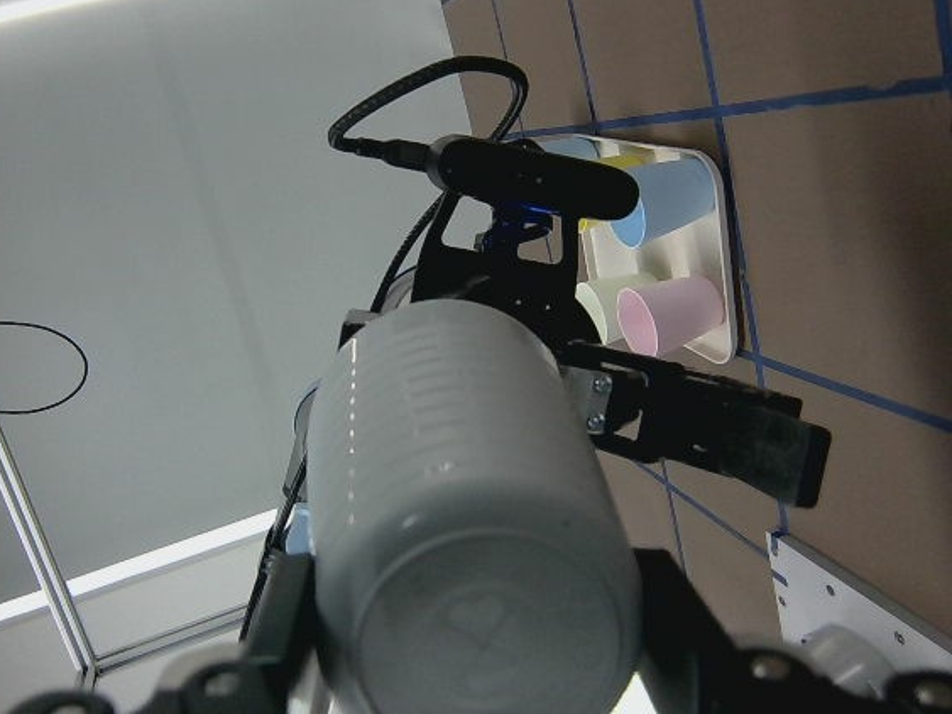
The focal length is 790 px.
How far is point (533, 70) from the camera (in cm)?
105.5
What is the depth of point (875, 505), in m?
0.655
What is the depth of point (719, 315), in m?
0.774
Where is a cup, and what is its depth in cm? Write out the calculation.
Position in the image: (665, 315)
Edges: (621, 326), (724, 307)
Apparent size = sqrt((724 - 621)^2 + (326 - 307)^2) = 105 px
Physical size ≈ 10.3 cm
Distance = focal length * physical size / apparent size = 790 * 10.3 / 105 = 77.5 cm
